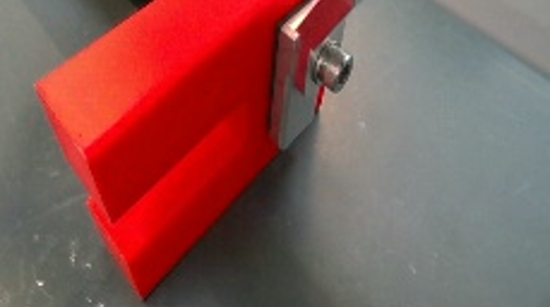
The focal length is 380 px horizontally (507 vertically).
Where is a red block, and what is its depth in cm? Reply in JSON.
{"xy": [162, 121], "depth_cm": 9.5}
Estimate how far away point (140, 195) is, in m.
0.103
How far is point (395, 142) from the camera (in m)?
0.163
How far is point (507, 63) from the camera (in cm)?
18.7
